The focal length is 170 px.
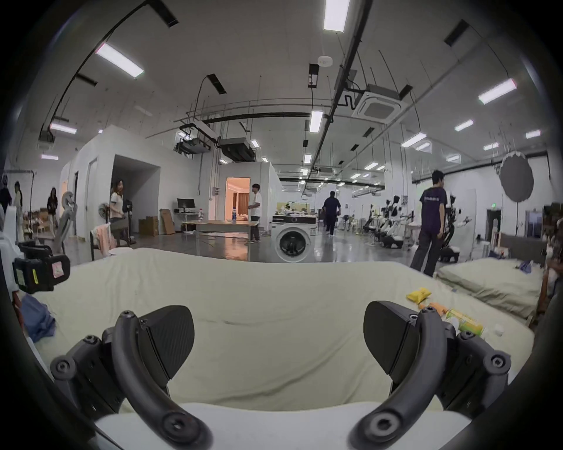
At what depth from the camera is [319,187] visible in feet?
25.991

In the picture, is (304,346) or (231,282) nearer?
(304,346)

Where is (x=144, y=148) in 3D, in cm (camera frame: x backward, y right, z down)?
(-354.3, -414.1, -231.4)

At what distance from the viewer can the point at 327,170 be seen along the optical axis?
788.4cm

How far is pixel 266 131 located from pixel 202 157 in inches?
144.21

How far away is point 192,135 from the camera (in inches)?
215.29

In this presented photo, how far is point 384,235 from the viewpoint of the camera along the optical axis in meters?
4.332

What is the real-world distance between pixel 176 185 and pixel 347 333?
21.933 feet

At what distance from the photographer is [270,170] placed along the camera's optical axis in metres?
7.198

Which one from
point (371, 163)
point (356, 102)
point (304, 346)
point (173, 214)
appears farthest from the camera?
point (371, 163)

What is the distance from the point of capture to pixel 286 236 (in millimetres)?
2264

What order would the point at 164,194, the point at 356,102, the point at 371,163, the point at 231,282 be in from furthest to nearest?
the point at 371,163 > the point at 164,194 > the point at 356,102 > the point at 231,282

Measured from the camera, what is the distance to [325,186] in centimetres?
790.8

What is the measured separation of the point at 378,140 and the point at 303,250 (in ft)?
24.342

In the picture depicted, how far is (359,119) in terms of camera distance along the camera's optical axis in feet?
19.273

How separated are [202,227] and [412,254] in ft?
15.163

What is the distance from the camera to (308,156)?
737.5cm

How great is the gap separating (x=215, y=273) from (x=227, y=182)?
22.821 ft

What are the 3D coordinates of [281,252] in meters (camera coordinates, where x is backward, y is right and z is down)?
(-2.188, -0.001, 0.363)

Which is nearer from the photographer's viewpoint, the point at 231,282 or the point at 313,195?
the point at 231,282

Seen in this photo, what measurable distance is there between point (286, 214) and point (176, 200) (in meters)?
5.149

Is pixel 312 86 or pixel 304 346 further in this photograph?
pixel 312 86

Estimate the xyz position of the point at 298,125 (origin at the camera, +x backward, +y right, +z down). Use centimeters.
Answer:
(-711.6, 79.1, -482.8)
